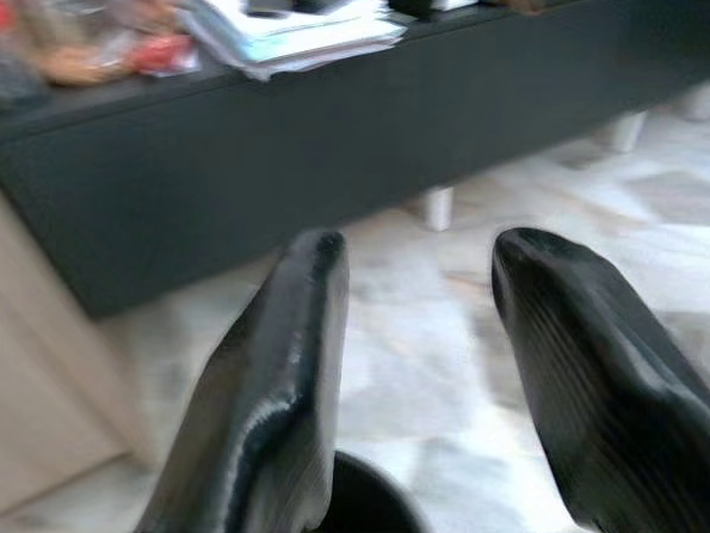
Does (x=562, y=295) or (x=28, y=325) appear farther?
(x=28, y=325)

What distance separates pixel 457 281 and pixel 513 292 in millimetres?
978

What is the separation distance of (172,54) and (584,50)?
736 mm

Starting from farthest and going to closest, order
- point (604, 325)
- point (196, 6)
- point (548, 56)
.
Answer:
1. point (548, 56)
2. point (196, 6)
3. point (604, 325)

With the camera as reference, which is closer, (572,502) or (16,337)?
(572,502)

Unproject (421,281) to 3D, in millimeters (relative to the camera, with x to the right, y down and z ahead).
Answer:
(145, 31, 1050)

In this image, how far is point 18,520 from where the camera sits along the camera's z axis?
0.791 m

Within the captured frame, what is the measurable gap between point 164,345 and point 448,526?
616 mm

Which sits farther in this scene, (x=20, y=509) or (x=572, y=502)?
(x=20, y=509)

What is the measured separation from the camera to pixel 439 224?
1.147m

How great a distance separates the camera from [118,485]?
0.815m

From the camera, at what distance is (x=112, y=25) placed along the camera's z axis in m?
0.642

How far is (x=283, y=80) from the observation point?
67.1cm

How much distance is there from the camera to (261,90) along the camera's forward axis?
66.5 centimetres

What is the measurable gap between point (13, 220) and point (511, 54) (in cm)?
79.7

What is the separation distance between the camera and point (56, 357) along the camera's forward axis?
1.879 feet

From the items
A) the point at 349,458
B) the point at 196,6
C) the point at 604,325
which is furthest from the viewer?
the point at 196,6

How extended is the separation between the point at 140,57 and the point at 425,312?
664 mm

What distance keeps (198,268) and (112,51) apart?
333 mm

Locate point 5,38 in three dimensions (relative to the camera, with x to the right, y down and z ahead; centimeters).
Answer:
(-39.6, -25.8, 55.4)

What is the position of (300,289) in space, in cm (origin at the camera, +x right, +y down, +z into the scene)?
(-0.8, 0.3, 6.7)

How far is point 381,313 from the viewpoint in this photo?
1.000 metres

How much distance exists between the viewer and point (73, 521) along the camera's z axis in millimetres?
786
